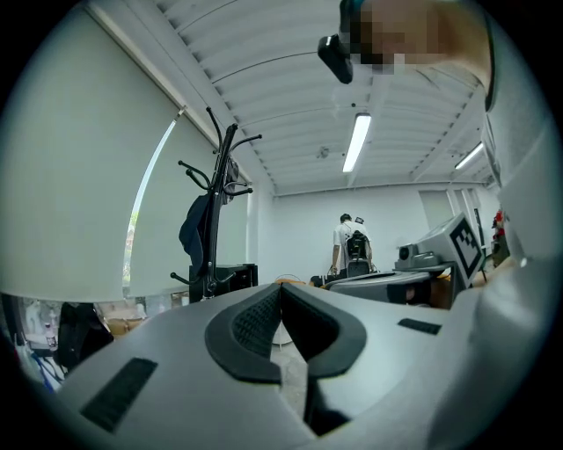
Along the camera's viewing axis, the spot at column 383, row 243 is 2.51 m out.
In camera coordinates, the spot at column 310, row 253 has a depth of 2.96 m.
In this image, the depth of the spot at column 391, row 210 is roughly 2.64 m.
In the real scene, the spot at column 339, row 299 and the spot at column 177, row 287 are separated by 1.39 m, point to point.
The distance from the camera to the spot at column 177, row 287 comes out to 0.93 m.
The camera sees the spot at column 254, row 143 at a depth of 2.04 m.
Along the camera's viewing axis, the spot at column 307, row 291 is 0.09 m out.
